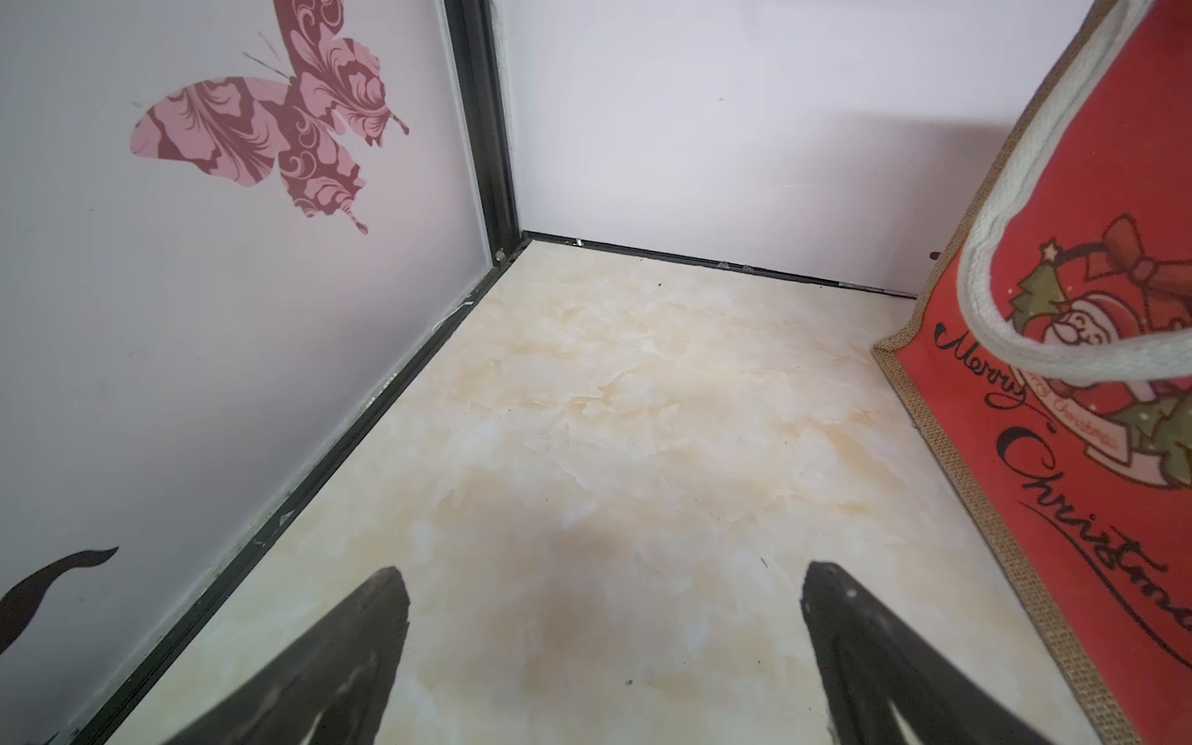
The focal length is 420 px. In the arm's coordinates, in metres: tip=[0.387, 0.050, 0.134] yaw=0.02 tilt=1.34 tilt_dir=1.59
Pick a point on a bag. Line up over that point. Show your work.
Bag: pixel (1057, 456)
Going straight down, the gripper lands at: (599, 721)
Gap right in the image ≈ 0.219 m
Gap up in the image ≈ 0.083 m
Image right, in the arm's axes = (cos(yaw), sin(yaw)) = (cos(0.02), sin(0.02)) = (1.000, 0.020)
Image up, in the arm's axes = (-sin(yaw), cos(yaw)) = (-0.020, 1.000)
Move = gap right × image right + gap up × image up = 0.219 × (1.000, 0.020) + 0.083 × (-0.020, 1.000) = (0.217, 0.087) m
New position = tip + move = (0.387, 0.050) + (0.217, 0.087) = (0.604, 0.137) m
Length of the move = √(0.217² + 0.087²) = 0.234 m
Lined up before moving (within 0.02 m)? 0.234 ≥ 0.02, so no
